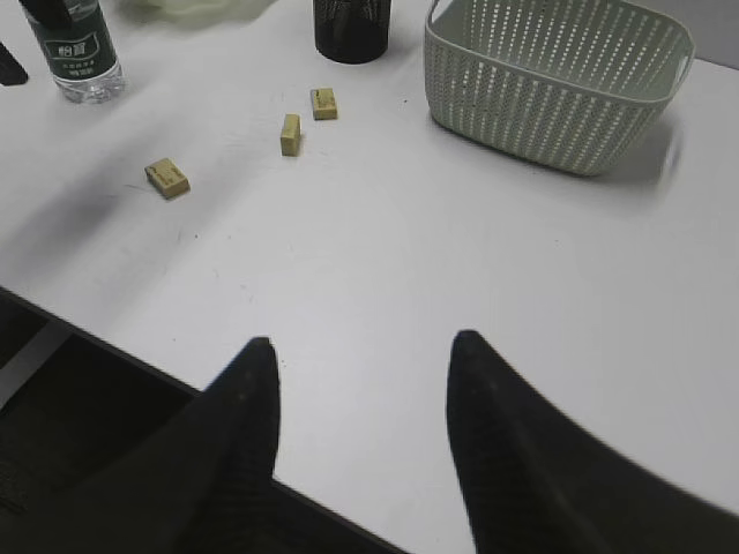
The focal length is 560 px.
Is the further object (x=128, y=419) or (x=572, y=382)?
(x=128, y=419)

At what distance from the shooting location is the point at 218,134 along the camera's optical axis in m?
0.503

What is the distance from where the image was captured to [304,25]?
62.0 cm

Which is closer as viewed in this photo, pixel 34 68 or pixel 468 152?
pixel 468 152

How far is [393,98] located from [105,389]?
35.41 inches

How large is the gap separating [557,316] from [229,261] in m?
0.238

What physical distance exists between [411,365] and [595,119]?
0.767 ft

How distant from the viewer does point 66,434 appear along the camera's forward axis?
1.071 m

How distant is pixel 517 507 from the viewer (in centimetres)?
7.8

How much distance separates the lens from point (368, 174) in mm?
480

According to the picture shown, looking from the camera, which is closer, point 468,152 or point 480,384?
point 480,384

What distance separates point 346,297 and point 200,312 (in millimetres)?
101

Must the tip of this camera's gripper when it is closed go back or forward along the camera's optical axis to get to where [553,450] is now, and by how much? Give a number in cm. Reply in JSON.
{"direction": "back", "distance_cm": 4.5}

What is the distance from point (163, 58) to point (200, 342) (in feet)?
1.098

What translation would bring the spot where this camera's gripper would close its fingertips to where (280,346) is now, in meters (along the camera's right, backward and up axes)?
(-0.060, -0.253, -0.035)

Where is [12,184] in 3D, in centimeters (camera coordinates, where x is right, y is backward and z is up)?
(-28.7, -45.6, 5.7)

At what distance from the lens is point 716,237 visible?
1.477ft

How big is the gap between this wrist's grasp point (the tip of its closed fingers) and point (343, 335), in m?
0.262

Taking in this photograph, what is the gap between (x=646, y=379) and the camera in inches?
14.54

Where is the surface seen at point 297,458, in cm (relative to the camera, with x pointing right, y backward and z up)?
(-4.3, -32.9, -11.8)

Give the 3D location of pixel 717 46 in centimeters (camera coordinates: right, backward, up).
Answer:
(36.7, -60.6, 22.1)

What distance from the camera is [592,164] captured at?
0.470 m

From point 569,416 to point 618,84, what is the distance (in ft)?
1.119

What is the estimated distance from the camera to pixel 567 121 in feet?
1.452

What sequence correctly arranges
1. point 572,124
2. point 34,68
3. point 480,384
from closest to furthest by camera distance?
1. point 480,384
2. point 572,124
3. point 34,68

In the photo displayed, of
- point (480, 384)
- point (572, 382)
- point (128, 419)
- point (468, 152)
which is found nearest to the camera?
point (480, 384)

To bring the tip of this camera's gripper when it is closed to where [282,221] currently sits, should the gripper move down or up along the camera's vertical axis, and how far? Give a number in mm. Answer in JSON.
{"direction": "up", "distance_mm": 52}
